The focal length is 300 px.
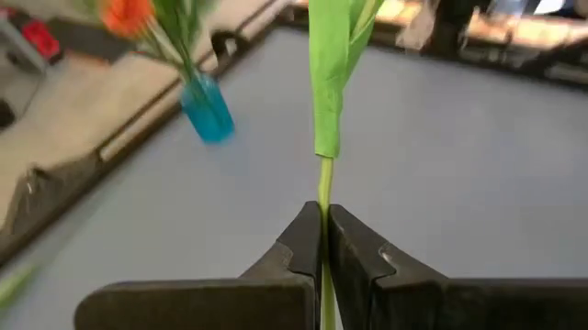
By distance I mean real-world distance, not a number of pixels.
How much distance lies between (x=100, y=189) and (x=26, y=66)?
2937mm

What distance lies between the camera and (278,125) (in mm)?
506

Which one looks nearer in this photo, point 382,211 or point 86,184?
point 382,211

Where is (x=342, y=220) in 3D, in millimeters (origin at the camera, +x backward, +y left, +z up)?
(-89, -14, -16)

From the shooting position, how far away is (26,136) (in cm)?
194.2

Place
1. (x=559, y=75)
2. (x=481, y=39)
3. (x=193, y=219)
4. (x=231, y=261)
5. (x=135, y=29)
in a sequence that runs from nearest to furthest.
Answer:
1. (x=135, y=29)
2. (x=231, y=261)
3. (x=193, y=219)
4. (x=559, y=75)
5. (x=481, y=39)

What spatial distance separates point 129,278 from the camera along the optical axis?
14.75 inches

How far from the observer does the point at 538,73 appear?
0.477 m

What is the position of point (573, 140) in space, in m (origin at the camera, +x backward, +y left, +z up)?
(-0.406, -0.381, 0.038)

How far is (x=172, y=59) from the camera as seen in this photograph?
40.0cm

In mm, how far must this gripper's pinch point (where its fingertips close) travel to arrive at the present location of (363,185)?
311

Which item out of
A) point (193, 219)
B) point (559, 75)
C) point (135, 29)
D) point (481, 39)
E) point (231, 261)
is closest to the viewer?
point (135, 29)

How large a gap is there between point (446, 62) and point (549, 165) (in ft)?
0.824

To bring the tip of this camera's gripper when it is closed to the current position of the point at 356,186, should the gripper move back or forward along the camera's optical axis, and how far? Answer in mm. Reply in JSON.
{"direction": "forward", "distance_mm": 301}

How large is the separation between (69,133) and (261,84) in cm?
192.7

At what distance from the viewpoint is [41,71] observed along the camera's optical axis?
2.442m

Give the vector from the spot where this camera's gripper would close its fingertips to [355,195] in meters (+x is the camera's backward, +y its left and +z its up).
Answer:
(-0.293, -0.068, -0.018)

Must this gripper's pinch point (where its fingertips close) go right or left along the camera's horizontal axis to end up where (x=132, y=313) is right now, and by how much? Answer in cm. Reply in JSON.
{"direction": "left", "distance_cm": 3.0}

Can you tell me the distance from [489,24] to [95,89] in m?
2.480

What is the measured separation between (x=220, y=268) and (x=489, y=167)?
378mm

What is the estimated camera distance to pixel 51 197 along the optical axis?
1.499 ft

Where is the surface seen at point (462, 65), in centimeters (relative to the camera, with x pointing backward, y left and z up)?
(-53.1, -29.8, 18.5)

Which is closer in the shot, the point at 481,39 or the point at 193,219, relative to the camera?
the point at 193,219

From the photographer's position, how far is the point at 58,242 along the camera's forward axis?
1.377ft

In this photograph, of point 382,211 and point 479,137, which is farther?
point 479,137

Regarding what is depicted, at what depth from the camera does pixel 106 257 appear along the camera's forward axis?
0.397m

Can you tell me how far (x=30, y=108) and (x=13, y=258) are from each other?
2.364m
